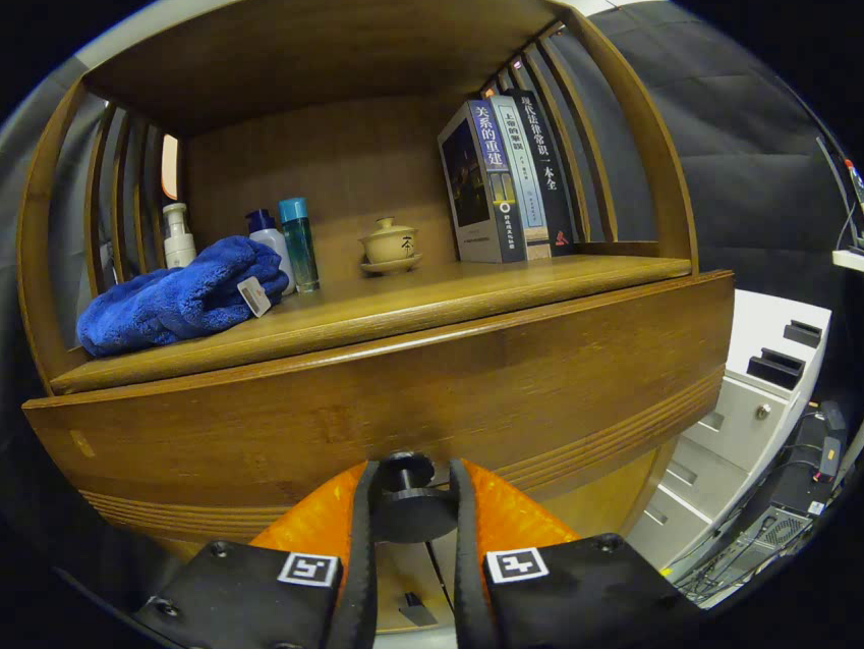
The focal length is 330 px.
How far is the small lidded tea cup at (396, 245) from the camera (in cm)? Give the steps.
Physical span ~ 7.7 cm
Edge pixels: (363, 247), (416, 245)
Apparent span = sqrt((416 - 363)**2 + (247 - 245)**2) = 53 px
Distance from the camera = focal length * physical span / apparent span = 330 * 7.7 / 53 = 47.9 cm
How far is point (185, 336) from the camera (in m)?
0.205
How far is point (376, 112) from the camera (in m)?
0.465
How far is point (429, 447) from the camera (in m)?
0.165
